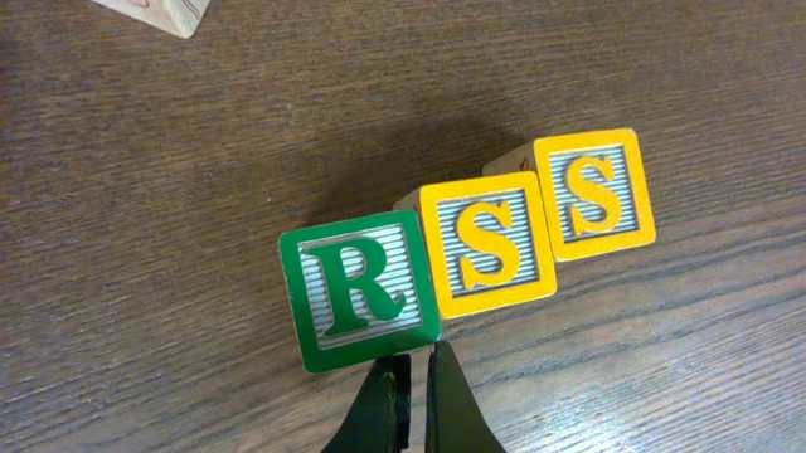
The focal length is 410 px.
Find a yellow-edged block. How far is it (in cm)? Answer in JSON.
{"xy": [480, 213], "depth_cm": 9.4}
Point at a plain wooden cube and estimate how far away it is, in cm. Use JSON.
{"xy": [183, 18], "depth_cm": 10.6}
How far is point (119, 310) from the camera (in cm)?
10.4
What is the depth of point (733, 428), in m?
0.141
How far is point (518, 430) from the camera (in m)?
0.124
